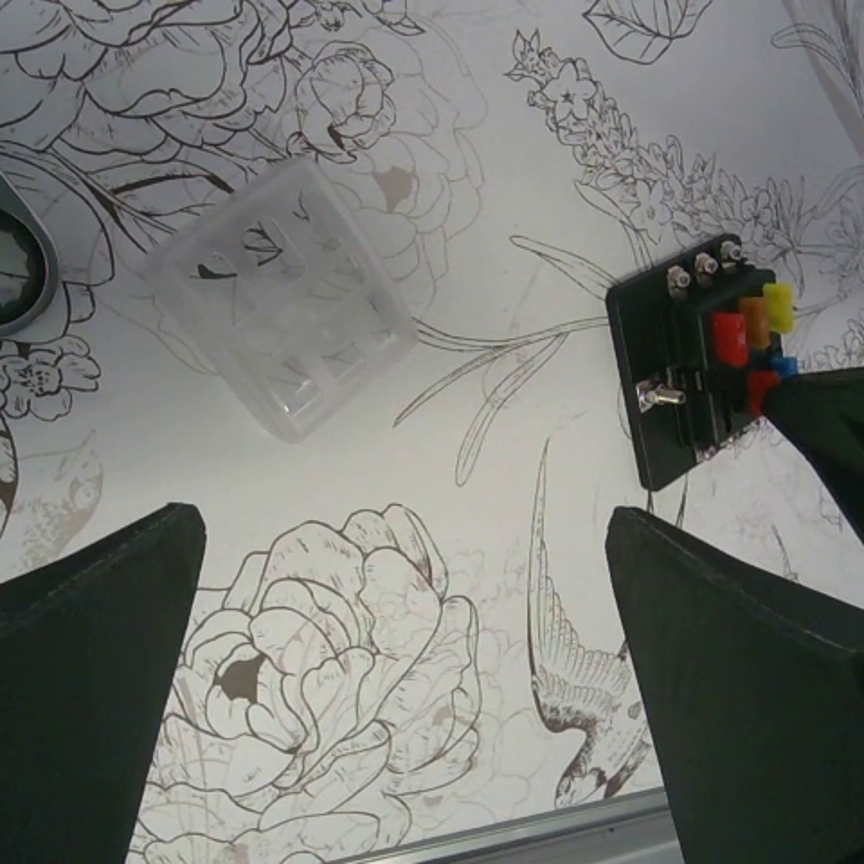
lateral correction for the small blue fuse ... right
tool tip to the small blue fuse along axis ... 110 millimeters
